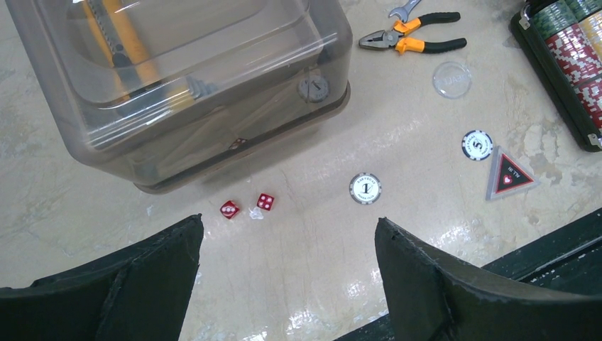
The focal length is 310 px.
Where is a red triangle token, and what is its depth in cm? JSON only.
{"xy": [511, 172], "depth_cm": 38.6}
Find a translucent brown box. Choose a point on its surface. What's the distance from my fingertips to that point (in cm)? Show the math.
Where the fingertips would meet: at (289, 223), depth: about 14.8 cm
Translucent brown box: at (177, 71), depth: about 18.4 cm
Ahead = object depth - fingertip depth = 18.4 - 14.8 = 3.6 cm
Right of the fingertips: about -7.0 cm
Down from the fingertips: about -8.6 cm
Total distance = sqrt(ahead^2 + right^2 + down^2) = sqrt(3.6^2 + (-7.0)^2 + (-8.6)^2) = 11.7 cm
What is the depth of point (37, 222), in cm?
37.3
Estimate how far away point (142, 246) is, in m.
0.102
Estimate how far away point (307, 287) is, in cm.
37.4
